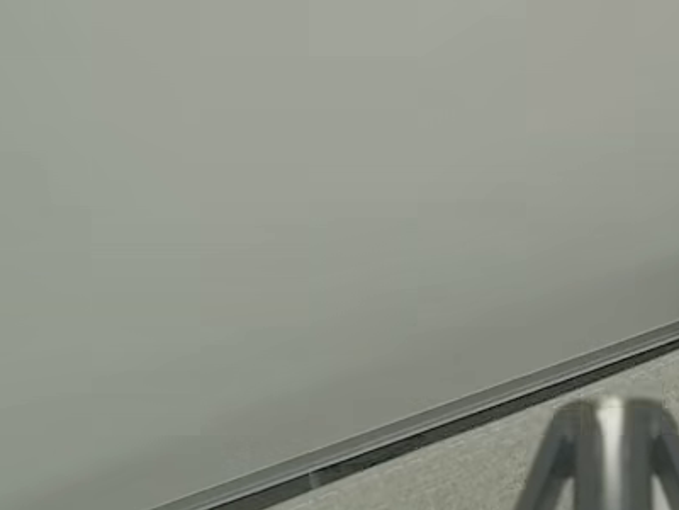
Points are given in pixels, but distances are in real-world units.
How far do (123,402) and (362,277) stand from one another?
6.54 inches

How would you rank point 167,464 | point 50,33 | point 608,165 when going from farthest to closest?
point 167,464, point 608,165, point 50,33

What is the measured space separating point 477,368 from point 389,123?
18.9cm

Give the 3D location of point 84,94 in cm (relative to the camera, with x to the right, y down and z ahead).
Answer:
(-10.5, -6.8, 43.1)

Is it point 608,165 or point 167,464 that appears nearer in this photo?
point 608,165

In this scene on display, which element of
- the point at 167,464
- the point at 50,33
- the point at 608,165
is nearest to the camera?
the point at 50,33

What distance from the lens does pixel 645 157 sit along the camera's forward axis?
456mm

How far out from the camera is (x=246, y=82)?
1.404 ft

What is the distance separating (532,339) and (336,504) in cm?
33.1

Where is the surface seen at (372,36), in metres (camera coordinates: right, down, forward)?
(0.017, -0.099, 0.413)

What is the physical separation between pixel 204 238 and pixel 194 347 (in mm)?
80

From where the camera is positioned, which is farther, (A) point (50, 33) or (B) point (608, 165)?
(B) point (608, 165)

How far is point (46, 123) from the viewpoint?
440mm

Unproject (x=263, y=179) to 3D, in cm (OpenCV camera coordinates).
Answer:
(-3.4, -3.6, 46.1)

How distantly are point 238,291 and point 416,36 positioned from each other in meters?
0.179

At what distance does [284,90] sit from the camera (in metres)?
0.431

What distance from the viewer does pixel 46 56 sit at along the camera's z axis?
42.0 cm

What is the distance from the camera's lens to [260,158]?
453mm

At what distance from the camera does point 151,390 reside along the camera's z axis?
0.551 metres

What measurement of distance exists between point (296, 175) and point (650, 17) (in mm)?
196

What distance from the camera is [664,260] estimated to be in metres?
0.505

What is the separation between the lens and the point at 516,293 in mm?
515
